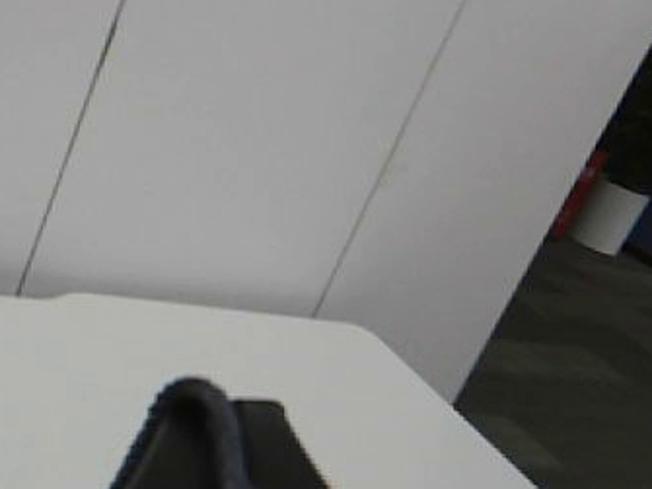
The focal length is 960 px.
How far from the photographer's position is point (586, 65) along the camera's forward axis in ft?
4.30

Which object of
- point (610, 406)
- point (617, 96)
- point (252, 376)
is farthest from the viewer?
point (610, 406)

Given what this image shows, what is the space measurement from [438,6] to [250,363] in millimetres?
457

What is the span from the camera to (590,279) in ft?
16.00

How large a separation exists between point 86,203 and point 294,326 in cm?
28.7

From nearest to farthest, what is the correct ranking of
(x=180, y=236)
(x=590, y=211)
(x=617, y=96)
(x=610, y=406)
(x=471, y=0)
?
(x=180, y=236), (x=471, y=0), (x=617, y=96), (x=610, y=406), (x=590, y=211)

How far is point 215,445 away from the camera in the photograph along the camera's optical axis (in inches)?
4.02

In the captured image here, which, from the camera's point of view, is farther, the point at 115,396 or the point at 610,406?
the point at 610,406

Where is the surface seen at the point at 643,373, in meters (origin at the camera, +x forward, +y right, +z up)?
(3.844, 1.191, -0.485)

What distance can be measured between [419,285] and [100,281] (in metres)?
0.48

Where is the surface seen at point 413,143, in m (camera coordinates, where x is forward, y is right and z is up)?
(1.178, 0.105, 0.123)

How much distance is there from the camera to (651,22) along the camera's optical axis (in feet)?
4.44

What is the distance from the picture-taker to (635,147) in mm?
5528

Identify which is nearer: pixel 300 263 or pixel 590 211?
pixel 300 263

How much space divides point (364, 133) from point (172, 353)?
36.9cm

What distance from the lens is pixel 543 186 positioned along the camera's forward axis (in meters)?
1.38

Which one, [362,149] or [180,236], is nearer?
[180,236]

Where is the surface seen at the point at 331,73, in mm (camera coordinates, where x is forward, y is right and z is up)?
(1051, 6, 187)

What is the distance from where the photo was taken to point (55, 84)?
86.9 centimetres

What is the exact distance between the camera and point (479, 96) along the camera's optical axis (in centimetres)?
121.0

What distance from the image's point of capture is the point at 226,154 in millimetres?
1019

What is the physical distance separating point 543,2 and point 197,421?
45.99 inches

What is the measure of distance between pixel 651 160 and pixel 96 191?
504.7cm
